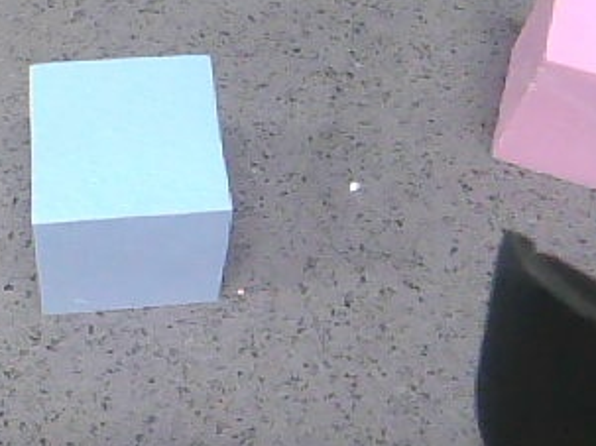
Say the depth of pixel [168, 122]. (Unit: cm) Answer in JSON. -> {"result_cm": 29.7}
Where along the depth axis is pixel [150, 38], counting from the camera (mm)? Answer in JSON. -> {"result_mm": 391}
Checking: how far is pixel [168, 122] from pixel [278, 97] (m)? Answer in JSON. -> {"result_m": 0.096}
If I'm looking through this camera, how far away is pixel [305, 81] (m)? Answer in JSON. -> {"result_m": 0.391}
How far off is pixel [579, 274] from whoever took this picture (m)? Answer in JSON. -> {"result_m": 0.102}
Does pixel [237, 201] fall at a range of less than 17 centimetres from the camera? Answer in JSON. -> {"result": false}
